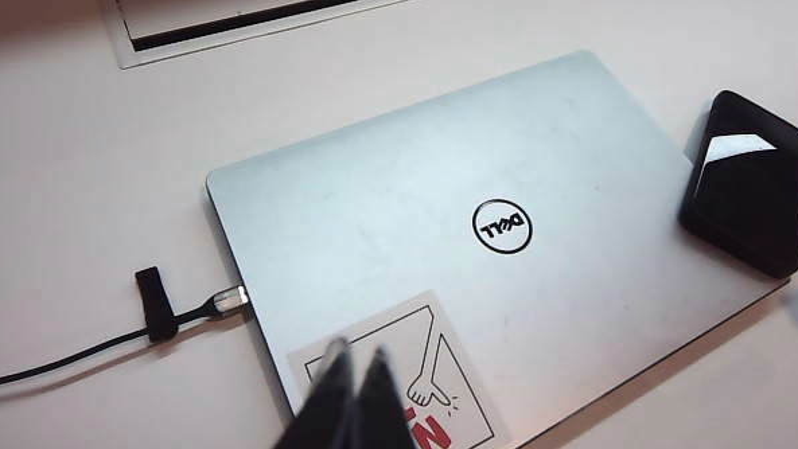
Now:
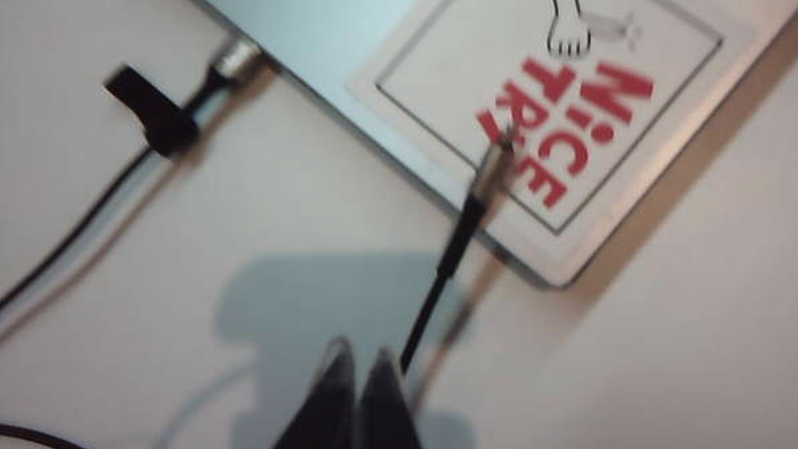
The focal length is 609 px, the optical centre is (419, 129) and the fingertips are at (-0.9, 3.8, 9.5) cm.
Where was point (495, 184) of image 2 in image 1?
out of view
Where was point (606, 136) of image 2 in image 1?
out of view
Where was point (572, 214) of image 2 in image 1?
out of view
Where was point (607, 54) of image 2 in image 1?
[435, 412]
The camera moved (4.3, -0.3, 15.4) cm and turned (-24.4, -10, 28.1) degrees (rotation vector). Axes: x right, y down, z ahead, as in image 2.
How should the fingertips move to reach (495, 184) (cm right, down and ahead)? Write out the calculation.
Same point in image 1: out of view, so can't triangulate
Estimated depth ≈ 18.1 cm
Right of the camera = (x − centre x) × depth / focal length = (495 − 419) × 18.1 / 609 = 2.3 cm
Down from the camera = (y − centre y) × depth / focal length = (184 − 129) × 18.1 / 609 = 1.6 cm
From the fingertips = (right, down, depth) − fingertips = (2.3, 1.6, 18.1) − (-0.9, 3.8, 9.5) = (3.2, -2.2, 8.6) cm
If I closed now, would that point be between the fingertips? no
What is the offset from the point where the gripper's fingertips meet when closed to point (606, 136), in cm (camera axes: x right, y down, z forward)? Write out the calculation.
Same point in image 1: out of view, so can't triangulate
Estimated depth ≈ 18.2 cm
Right of the camera = (x − centre x) × depth / focal length = (606 − 419) × 18.2 / 609 = 5.6 cm
Down from the camera = (y − centre y) × depth / focal length = (136 − 129) × 18.2 / 609 = 0.2 cm
From the fingertips = (right, down, depth) − fingertips = (5.6, 0.2, 18.2) − (-0.9, 3.8, 9.5) = (6.5, -3.6, 8.7) cm
If I closed now, would that point be between the fingertips? no
